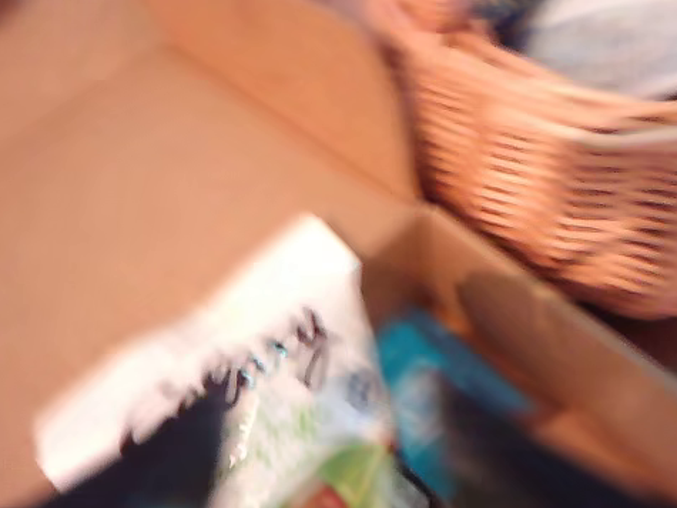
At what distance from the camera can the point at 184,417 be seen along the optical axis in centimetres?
10.7

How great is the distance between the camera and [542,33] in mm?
243

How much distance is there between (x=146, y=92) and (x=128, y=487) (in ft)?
0.907

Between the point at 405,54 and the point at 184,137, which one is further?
the point at 184,137

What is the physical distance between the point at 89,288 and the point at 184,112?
0.337 ft

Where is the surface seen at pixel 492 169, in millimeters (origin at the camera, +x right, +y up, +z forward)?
(52, 29, 220)

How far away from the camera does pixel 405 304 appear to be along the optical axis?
0.895 ft

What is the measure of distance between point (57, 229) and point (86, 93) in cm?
9.3

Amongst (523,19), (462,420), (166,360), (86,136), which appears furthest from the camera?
(86,136)

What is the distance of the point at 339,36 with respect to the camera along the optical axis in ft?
0.694

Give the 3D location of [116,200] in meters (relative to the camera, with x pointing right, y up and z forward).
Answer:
(-0.099, 0.024, 0.283)

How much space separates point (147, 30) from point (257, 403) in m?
0.229

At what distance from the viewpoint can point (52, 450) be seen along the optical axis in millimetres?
203

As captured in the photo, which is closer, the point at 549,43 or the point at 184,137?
the point at 549,43

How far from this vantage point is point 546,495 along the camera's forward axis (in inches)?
3.29

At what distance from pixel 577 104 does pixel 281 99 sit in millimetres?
124

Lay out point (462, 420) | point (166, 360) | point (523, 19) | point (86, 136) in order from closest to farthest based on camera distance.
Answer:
point (462, 420)
point (166, 360)
point (523, 19)
point (86, 136)

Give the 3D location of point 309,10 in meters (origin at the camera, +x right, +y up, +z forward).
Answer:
(-0.010, 0.082, 0.217)

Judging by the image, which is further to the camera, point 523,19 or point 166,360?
point 523,19

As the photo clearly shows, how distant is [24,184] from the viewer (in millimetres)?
303

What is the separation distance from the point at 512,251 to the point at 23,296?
7.70 inches

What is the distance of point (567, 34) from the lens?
237mm

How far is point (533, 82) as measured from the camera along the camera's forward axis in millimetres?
197
